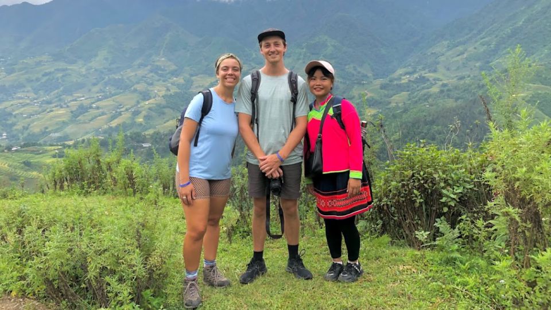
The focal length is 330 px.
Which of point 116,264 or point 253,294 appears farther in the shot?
point 253,294

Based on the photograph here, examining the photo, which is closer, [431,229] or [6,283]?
[6,283]

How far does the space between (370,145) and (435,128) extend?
63.3m

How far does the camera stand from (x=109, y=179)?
8773 mm

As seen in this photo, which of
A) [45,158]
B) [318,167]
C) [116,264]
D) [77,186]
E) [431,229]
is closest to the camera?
[116,264]

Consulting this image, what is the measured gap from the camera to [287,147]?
3176 millimetres

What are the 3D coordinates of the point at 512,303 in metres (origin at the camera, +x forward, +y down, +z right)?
(2.44, 1.09, 1.73)

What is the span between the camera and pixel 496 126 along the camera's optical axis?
3.46 metres

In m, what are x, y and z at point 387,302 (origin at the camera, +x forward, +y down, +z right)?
(3.08, 1.36, 1.03)

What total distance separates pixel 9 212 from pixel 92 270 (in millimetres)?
1985

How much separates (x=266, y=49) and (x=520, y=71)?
314 cm

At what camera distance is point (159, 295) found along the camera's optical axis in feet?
10.1

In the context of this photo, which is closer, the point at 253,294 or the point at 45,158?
the point at 253,294

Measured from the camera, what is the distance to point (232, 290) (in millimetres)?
3459

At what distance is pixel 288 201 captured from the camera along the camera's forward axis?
3455 mm

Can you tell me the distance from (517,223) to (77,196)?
8.53 m

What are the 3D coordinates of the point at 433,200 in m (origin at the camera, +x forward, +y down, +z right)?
(4.12, 0.55, 1.94)

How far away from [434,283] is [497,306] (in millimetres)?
512

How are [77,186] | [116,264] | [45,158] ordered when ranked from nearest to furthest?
[116,264], [77,186], [45,158]

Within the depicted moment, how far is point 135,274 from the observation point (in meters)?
2.72

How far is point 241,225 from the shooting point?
217 inches

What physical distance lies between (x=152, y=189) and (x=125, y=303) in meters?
6.15

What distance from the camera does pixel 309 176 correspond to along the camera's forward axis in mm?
3369
